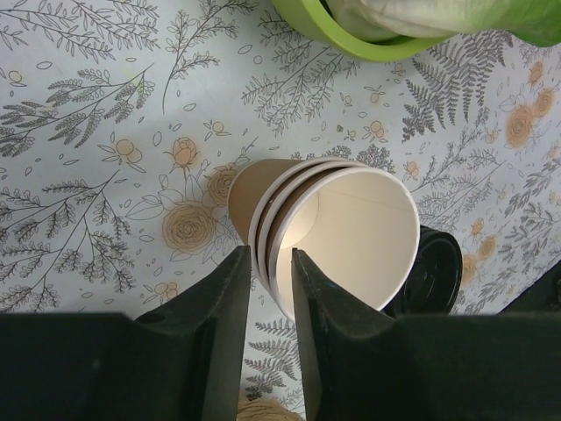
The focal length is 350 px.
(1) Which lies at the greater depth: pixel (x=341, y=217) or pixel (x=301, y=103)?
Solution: pixel (x=301, y=103)
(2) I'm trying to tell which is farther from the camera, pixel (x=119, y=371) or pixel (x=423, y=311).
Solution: pixel (x=423, y=311)
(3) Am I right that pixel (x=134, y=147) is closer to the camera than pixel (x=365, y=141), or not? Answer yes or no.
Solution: yes
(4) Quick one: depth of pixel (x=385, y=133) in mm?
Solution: 303 mm
